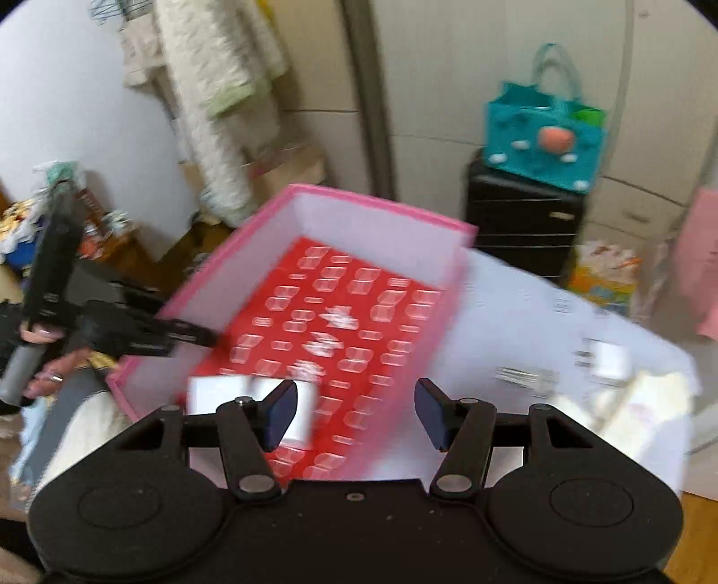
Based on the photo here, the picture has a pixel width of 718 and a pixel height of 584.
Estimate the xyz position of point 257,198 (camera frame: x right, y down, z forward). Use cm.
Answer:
(-34.9, -40.1, 112.5)

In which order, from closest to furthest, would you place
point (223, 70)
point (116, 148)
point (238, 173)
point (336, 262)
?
point (336, 262) → point (223, 70) → point (238, 173) → point (116, 148)

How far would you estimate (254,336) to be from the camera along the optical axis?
34.8 cm

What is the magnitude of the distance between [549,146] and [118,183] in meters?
1.56

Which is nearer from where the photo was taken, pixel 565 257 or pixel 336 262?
pixel 336 262

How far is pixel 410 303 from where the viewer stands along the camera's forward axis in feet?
1.17

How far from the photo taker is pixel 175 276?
149.4 centimetres

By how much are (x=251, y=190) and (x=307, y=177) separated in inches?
12.27

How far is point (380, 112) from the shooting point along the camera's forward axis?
0.97m

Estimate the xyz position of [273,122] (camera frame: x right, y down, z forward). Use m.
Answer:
(-0.325, -0.750, 1.167)

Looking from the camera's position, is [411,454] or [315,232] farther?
[315,232]

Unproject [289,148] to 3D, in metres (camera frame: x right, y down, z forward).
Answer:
(-0.240, -0.595, 1.114)

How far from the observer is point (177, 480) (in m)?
0.05

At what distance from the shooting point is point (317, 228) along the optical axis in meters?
0.40

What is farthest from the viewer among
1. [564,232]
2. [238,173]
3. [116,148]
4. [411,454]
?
[116,148]

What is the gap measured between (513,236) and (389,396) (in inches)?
32.58

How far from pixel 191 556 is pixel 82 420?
945 mm

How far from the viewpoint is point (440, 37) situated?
2.197ft

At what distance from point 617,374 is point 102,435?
3.253 feet

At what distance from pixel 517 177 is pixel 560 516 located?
90.6cm

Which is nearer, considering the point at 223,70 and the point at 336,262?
the point at 336,262

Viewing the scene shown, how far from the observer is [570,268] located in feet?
2.95

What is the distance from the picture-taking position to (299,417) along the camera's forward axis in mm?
279
